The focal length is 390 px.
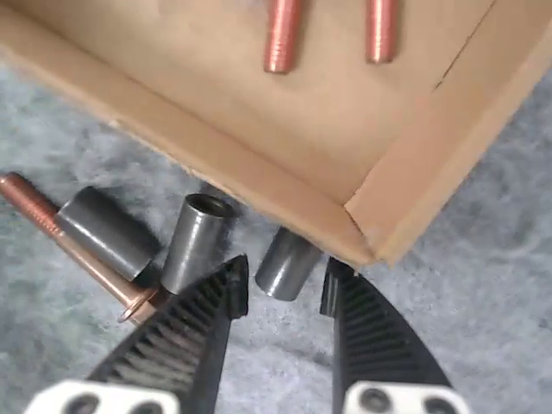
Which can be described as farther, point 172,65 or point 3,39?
point 172,65

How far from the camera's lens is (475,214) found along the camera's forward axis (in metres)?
0.143

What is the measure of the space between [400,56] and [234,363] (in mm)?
135

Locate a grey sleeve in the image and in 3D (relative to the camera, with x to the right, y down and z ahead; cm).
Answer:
(287, 264), at (0.1, 2.0, 13.6)

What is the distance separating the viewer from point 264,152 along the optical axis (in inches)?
5.42

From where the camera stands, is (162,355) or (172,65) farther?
(172,65)

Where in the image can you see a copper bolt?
[68,246]

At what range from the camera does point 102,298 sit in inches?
6.22

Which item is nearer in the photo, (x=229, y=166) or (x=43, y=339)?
(x=229, y=166)

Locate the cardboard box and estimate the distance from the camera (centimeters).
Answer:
[260, 146], 13.7 centimeters

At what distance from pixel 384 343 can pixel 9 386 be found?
172mm

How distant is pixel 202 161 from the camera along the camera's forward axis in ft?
0.343

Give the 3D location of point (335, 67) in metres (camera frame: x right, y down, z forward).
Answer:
(0.017, -0.047, 0.130)

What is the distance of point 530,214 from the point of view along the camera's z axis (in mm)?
142

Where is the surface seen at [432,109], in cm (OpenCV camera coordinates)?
(4.7, -3.1, 12.4)

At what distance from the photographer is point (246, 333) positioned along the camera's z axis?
0.161 metres

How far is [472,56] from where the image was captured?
0.118 meters

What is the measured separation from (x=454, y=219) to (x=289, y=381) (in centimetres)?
9.5

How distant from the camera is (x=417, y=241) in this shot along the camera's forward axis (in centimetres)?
14.7

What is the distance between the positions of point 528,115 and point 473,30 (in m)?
0.034
